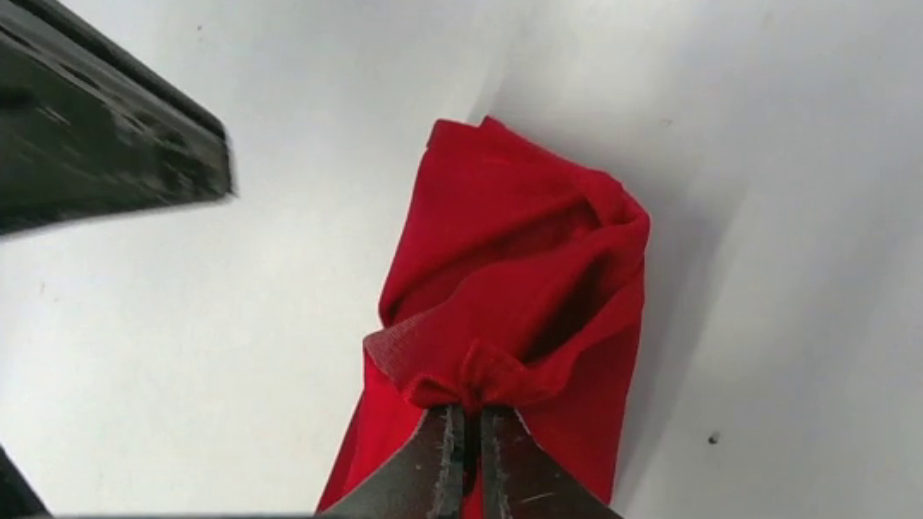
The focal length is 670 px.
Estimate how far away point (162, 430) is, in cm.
30.1
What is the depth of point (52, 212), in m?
0.130
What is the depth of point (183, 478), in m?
0.292
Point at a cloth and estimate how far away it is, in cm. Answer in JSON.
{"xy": [513, 299], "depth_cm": 15.7}
